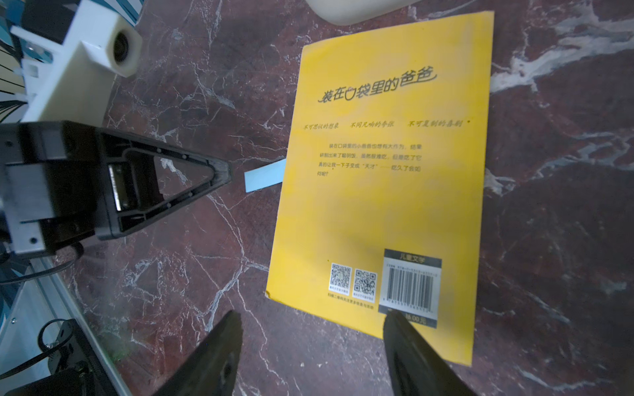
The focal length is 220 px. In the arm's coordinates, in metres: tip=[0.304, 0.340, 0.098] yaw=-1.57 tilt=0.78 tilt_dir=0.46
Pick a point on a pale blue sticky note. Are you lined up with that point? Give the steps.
Pale blue sticky note: pixel (265, 176)
Spot straight below the gripper: (351, 293)
Error right in the image ≈ -0.089 m
Error up in the image ≈ 0.094 m
Image right, in the arm's axes = (cos(yaw), sin(yaw)) = (cos(-1.57), sin(-1.57)) = (0.001, -1.000)
Image up, in the arm's axes = (-sin(yaw), cos(yaw)) = (1.000, 0.001)
Move = error right * image right + error up * image up = -0.089 * (0.001, -1.000) + 0.094 * (1.000, 0.001) = (0.094, 0.089) m
New position = tip + move = (0.304, 0.340) + (0.094, 0.089) = (0.398, 0.429) m
Length of the move = sqrt(0.094^2 + 0.089^2) = 0.129 m
Lined up (within 0.02 m)? 0.129 >= 0.02, so no
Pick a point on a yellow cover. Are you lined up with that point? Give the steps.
Yellow cover: pixel (377, 241)
Spot straight below the gripper: (351, 293)
Error right in the image ≈ 0.019 m
Error up in the image ≈ 0.033 m
Image right, in the arm's axes = (cos(yaw), sin(yaw)) = (cos(-1.57), sin(-1.57)) = (0.001, -1.000)
Image up, in the arm's axes = (-sin(yaw), cos(yaw)) = (1.000, 0.001)
Move = error right * image right + error up * image up = 0.019 * (0.001, -1.000) + 0.033 * (1.000, 0.001) = (0.033, -0.019) m
New position = tip + move = (0.304, 0.340) + (0.033, -0.019) = (0.337, 0.321) m
Length of the move = sqrt(0.033^2 + (-0.019)^2) = 0.038 m
Lined up (within 0.02 m)? 0.038 >= 0.02, so no
